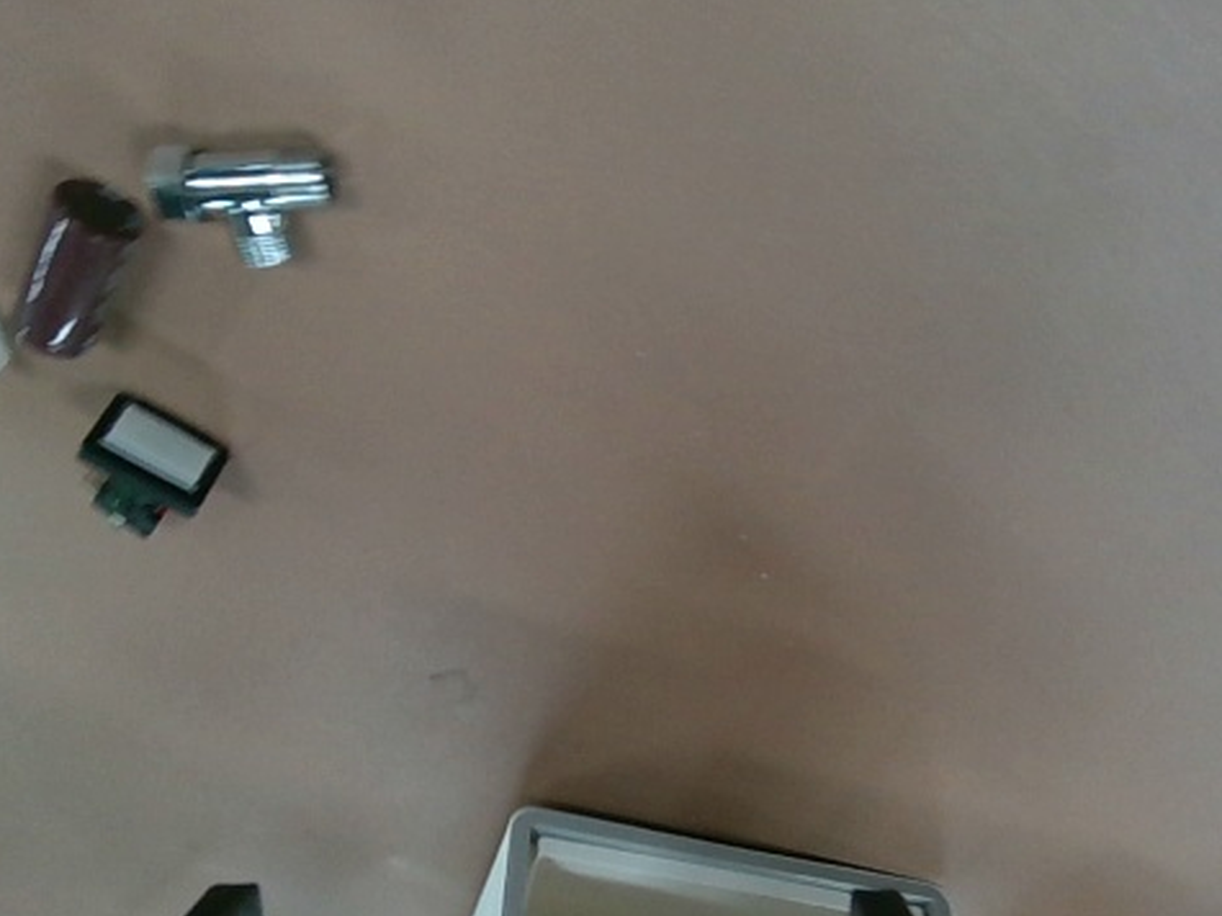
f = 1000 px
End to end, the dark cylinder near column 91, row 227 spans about 6.5 cm.
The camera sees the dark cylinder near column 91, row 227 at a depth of 33.3 cm.
